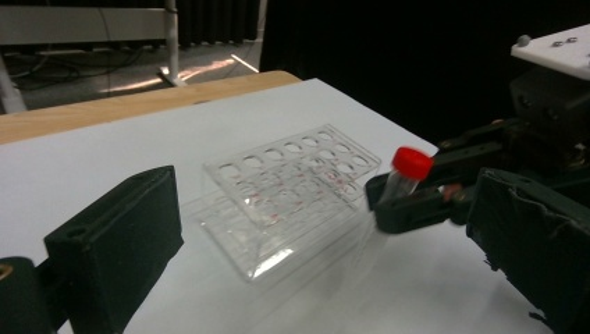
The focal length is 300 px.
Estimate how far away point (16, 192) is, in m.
0.273
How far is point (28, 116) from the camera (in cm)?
38.9
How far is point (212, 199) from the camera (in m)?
0.315
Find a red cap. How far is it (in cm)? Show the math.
Pixel: (412, 163)
Endpoints: (395, 156), (428, 170)
Apparent span = √((428 − 395)² + (170 − 156)²) = 36 px
Real span ≈ 1.9 cm
Distance from the camera = focal length × real span ÷ apparent span = 300 × 1.9 ÷ 36 = 15.8 cm
